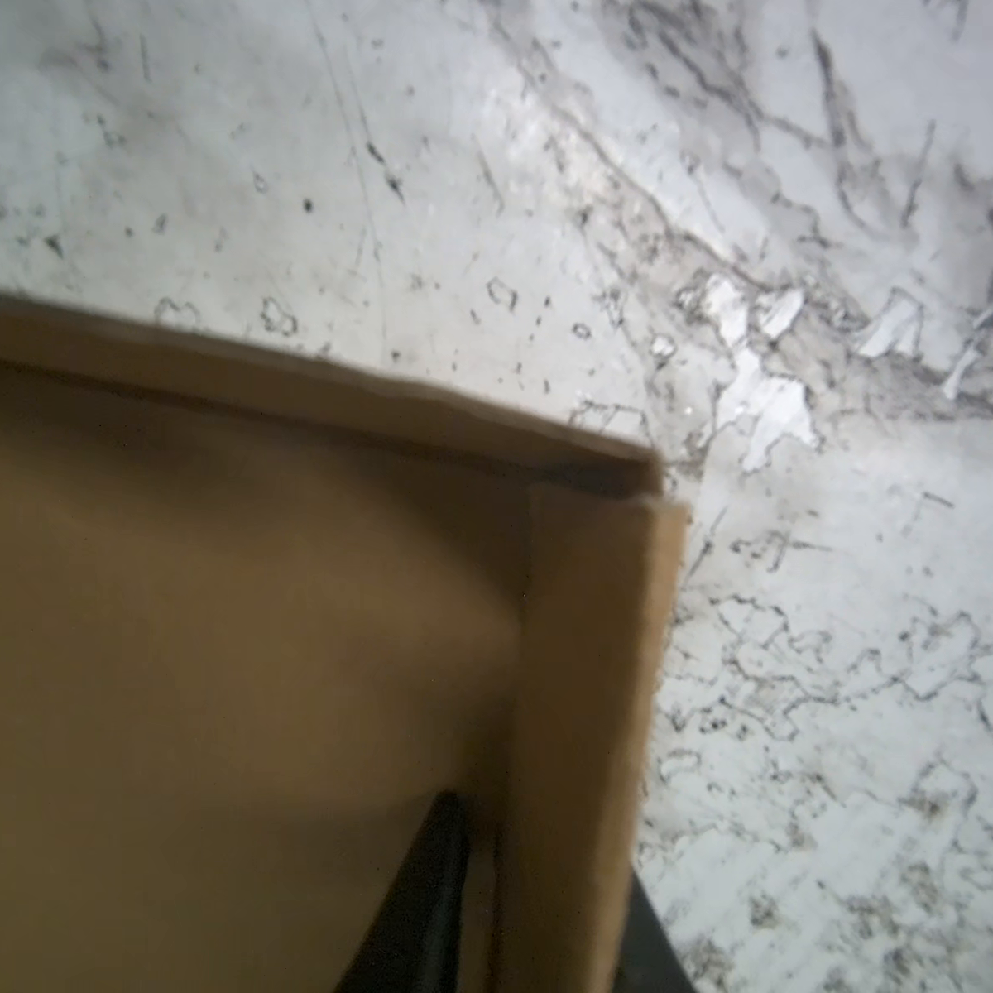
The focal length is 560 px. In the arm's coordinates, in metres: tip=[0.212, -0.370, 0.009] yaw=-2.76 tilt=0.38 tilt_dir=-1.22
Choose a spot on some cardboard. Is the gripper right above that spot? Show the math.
Cardboard: at (54, 667)
Where the gripper would land: (511, 820)
Error right in the image ≈ -0.069 m
Error up in the image ≈ 0.029 m
Image right, in the arm's axes = (cos(yaw), sin(yaw)) = (cos(-2.76), sin(-2.76)) = (-0.928, -0.372)
Image up, in the arm's axes = (-sin(yaw), cos(yaw)) = (0.372, -0.928)
Move = error right · image right + error up · image up = -0.069 · (-0.928, -0.372) + 0.029 · (0.372, -0.928) = (0.075, -0.001) m
New position = tip + move = (0.212, -0.370) + (0.075, -0.001) = (0.287, -0.371) m
Length of the move = √(0.075² + (-0.001)²) = 0.075 m
Lined up (within 0.02 m)? 0.075 ≥ 0.02, so no
